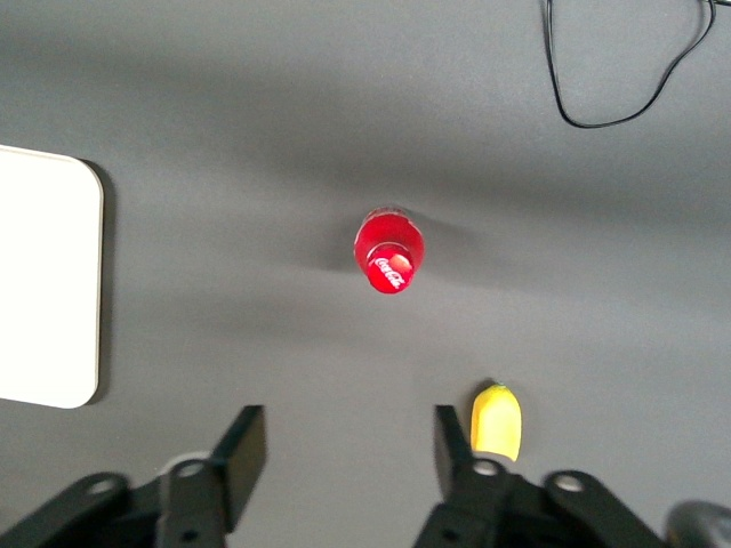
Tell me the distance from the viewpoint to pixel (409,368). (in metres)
Pixel (409,368) sits about 0.455 metres away.
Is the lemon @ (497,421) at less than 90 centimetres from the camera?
Yes
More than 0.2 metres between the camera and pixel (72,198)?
Yes
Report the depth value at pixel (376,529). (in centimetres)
49.6 centimetres.
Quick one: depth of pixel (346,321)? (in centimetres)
It's about 44.6 centimetres away.
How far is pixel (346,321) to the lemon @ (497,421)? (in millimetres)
roughly 174 millimetres
